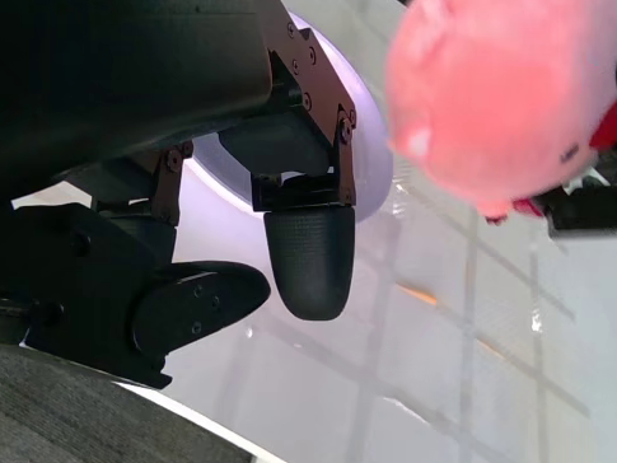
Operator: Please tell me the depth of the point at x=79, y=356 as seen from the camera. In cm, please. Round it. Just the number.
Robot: 8
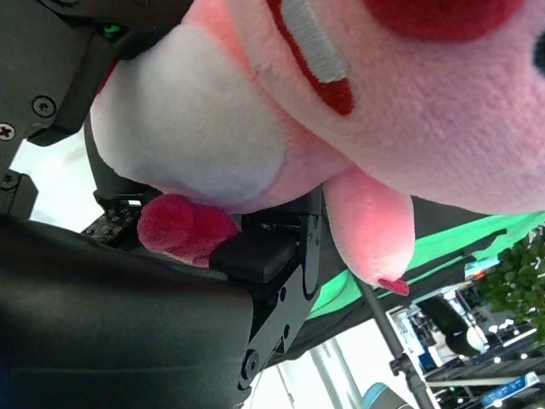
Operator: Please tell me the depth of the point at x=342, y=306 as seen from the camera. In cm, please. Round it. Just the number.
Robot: 83
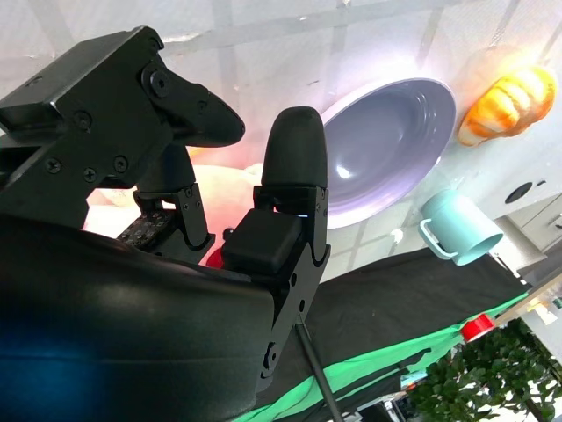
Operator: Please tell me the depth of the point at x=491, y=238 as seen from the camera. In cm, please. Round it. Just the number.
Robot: 48
